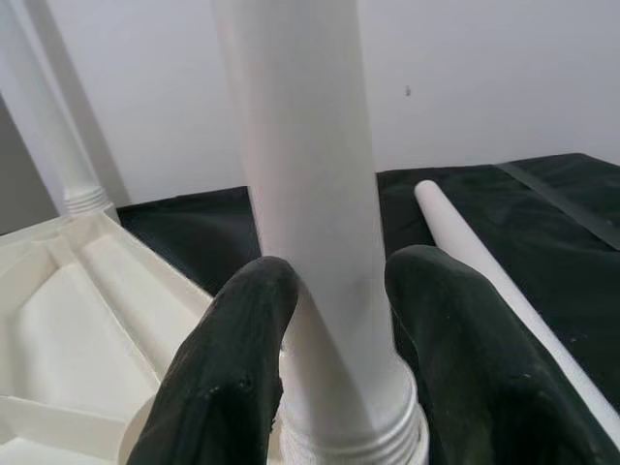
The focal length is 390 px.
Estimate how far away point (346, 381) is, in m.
0.108
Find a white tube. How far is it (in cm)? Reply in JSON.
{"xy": [350, 411], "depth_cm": 10.9}
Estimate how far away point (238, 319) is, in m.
0.068
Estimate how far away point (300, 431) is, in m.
0.119
